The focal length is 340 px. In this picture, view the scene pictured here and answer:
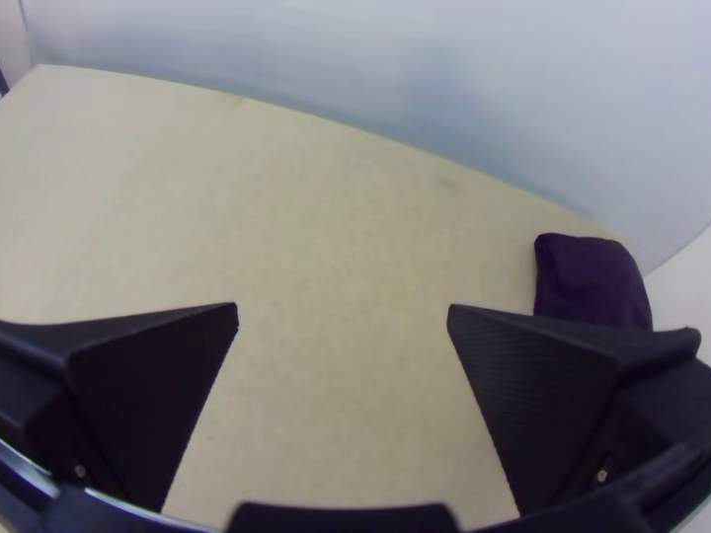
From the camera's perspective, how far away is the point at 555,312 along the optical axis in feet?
0.971

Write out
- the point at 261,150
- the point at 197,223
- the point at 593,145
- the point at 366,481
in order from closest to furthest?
the point at 366,481, the point at 197,223, the point at 261,150, the point at 593,145

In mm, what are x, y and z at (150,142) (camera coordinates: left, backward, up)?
(254, -343, 147)

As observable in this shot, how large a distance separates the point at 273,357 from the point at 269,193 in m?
0.167

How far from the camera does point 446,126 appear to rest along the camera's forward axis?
493mm

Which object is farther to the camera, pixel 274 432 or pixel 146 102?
pixel 146 102

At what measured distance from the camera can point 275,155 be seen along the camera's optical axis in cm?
36.1

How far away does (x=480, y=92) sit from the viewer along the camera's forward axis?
0.421 meters

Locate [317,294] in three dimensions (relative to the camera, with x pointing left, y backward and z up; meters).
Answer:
(0.033, -0.297, -0.025)

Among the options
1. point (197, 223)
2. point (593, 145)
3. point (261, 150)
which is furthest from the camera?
point (593, 145)

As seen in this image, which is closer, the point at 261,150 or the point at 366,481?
the point at 366,481

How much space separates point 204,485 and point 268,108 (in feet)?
1.402

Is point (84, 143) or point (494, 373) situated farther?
point (84, 143)

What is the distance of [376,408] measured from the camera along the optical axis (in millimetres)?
261

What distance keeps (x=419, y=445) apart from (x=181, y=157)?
383 mm

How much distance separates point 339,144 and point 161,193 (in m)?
0.213

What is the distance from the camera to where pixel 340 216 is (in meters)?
0.338

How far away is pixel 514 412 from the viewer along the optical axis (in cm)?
7.1

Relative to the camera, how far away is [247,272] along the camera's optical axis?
0.968 ft

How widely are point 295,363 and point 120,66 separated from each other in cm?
76.2

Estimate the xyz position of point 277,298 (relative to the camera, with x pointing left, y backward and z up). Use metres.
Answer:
(0.067, -0.290, -0.029)

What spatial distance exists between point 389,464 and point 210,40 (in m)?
0.649

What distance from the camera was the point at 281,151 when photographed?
366 millimetres
